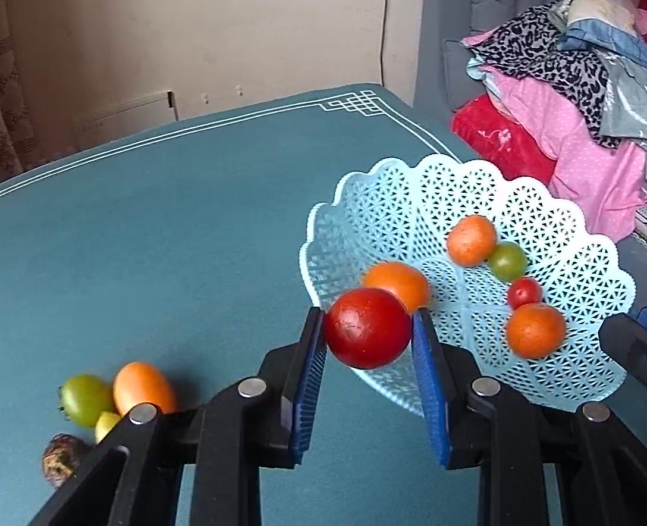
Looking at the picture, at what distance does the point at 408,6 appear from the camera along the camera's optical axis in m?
1.31

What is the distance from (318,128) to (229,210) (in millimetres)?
172

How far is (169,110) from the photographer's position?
49.18 inches

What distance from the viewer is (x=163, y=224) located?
1.015 feet

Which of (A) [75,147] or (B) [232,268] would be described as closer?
(B) [232,268]

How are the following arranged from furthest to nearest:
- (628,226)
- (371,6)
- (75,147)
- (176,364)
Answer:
(371,6), (75,147), (628,226), (176,364)

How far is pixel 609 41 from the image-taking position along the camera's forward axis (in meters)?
0.77

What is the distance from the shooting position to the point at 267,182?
34.8cm

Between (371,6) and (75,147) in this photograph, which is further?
(371,6)

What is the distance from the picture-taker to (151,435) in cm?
6.4

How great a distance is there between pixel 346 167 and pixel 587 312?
0.26 metres

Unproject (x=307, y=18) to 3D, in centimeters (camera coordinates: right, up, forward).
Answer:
(-8.8, 95.3, 121.3)

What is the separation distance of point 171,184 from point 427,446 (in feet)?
1.07

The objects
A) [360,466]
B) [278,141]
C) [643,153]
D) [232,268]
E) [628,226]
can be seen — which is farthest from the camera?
[628,226]

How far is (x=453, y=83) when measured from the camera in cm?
139.3

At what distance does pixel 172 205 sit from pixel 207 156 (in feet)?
0.28

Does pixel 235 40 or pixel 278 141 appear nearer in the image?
pixel 278 141

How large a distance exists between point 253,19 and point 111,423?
1401 mm

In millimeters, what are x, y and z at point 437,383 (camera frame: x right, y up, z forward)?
(26, -29, 80)

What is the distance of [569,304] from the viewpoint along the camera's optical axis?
21.9 cm

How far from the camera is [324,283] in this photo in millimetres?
203

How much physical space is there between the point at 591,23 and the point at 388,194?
1259 mm

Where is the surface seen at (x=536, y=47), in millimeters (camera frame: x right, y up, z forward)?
(841, 856, 1098)
